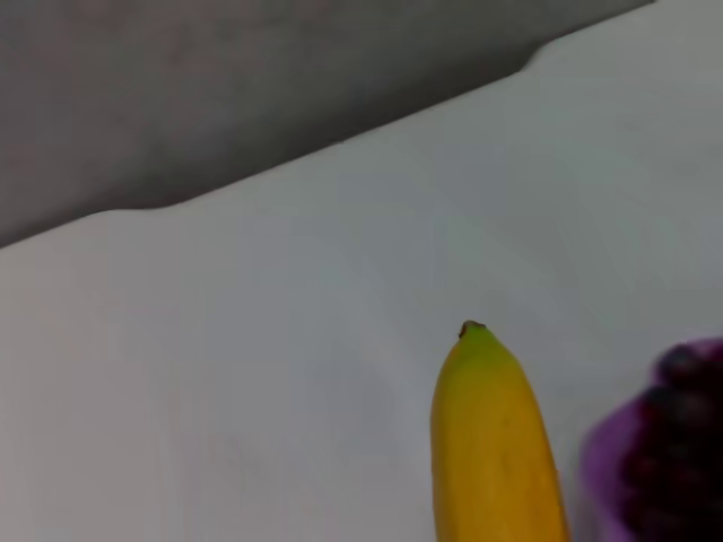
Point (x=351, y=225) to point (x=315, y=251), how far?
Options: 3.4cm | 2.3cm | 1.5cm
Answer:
3.4cm
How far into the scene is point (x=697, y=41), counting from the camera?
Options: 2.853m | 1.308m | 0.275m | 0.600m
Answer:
0.600m
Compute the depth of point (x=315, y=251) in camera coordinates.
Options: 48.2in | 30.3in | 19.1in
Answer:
19.1in
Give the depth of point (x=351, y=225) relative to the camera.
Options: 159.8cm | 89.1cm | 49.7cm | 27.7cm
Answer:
49.7cm
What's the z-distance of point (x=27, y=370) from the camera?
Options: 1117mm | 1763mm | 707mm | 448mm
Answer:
448mm
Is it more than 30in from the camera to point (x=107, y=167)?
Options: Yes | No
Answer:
No
